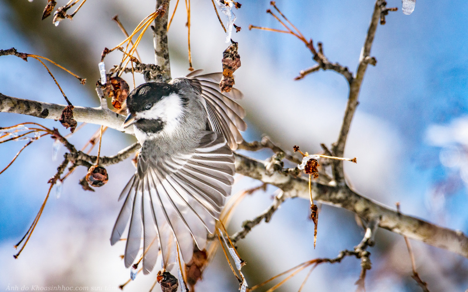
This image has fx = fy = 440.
Prompt: How far back from the lens is the thin twig located at (54, 78)? (in meters) Answer in a sentence.
Response: The thin twig located at (54, 78) is at a depth of 0.176 m.

Prompt: Depth reading at the spot at (213, 170)? (in meters) Use a full sentence.
Response: The distance from the camera to the spot at (213, 170) comes out to 0.226 m.

Prompt: Where along the depth axis is the bird, counting from the camera? (in meters) Answer in a sentence.
Response: The estimated depth of the bird from the camera is 0.231 m.

Prompt: At what distance from the camera does the spot at (189, 143) appear? (in meters) Answer in a sentence.
Response: The distance from the camera to the spot at (189, 143) is 0.238 m.

Prompt: The spot at (161, 43) — depth? (in meters) Answer in a sentence.
Response: In this image, the depth of the spot at (161, 43) is roughly 0.229 m.

Prompt: Find the real distance, not the image one, between the bird located at (179, 166) and the thin twig located at (54, 78). (in meters) Answer in a sentence.
Response: The Euclidean distance from the bird located at (179, 166) to the thin twig located at (54, 78) measures 0.079 m.

Prompt: please estimate depth for the spot at (210, 167)
(in meters) Use a full sentence.
Response: The distance from the camera to the spot at (210, 167) comes out to 0.228 m.

Prompt: dist the spot at (213, 170) to the spot at (189, 143)? (in meters) Answer in a sentence.
Response: The direct distance between the spot at (213, 170) and the spot at (189, 143) works out to 0.023 m.

